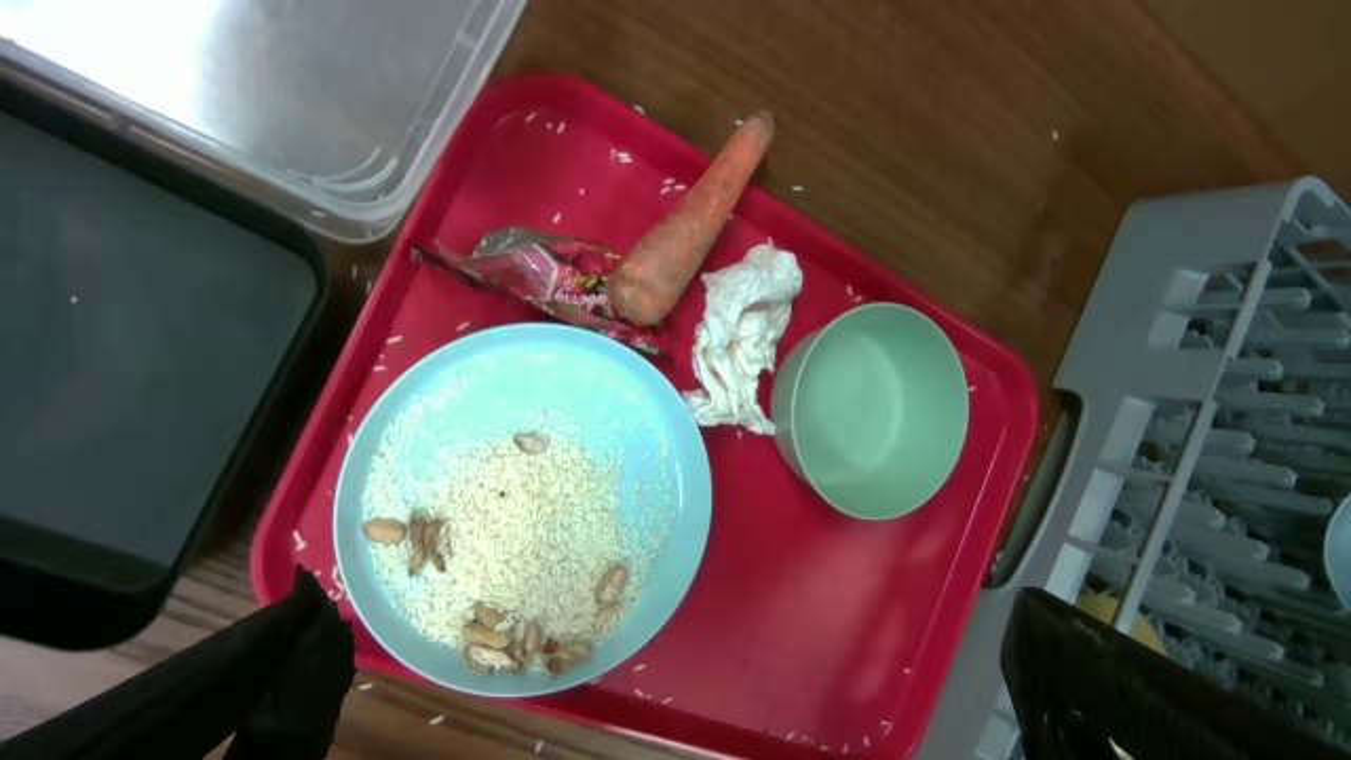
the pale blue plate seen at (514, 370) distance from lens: 34.1 cm
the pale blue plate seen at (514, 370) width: 18.4 cm
